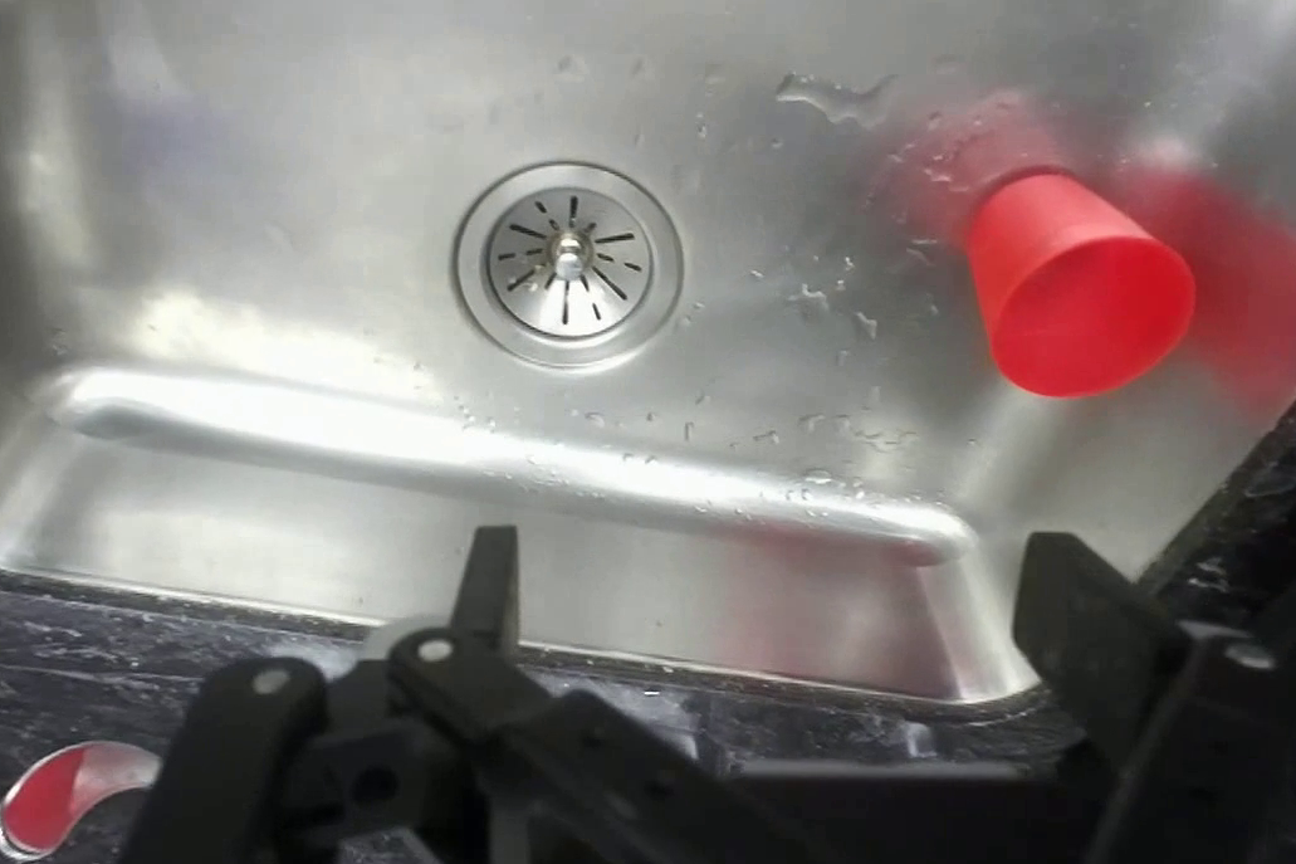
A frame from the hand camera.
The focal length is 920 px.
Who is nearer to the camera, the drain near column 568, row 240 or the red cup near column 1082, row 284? Closer: the red cup
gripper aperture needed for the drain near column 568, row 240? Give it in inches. Probably around 4.3 in.
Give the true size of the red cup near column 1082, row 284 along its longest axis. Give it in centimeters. It comes to about 10.0 cm.
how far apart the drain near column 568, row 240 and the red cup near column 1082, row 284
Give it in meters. Just about 0.223 m.
